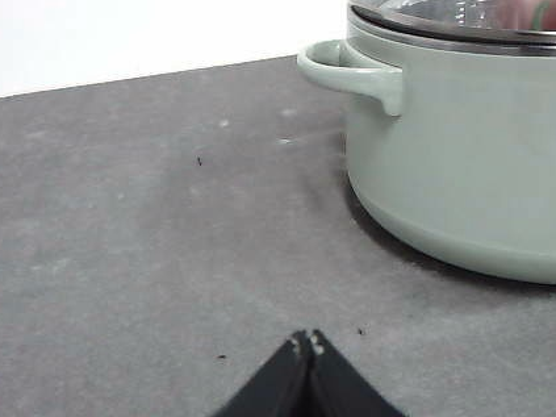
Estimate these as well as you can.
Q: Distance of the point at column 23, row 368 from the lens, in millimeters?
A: 323 mm, roughly.
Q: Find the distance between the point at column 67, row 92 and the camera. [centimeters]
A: The camera is 74.3 cm from the point at column 67, row 92.
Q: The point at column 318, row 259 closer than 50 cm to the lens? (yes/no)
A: yes
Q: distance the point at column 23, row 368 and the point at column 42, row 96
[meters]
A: That's roughly 0.492 m.
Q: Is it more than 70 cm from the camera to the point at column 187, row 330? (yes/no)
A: no
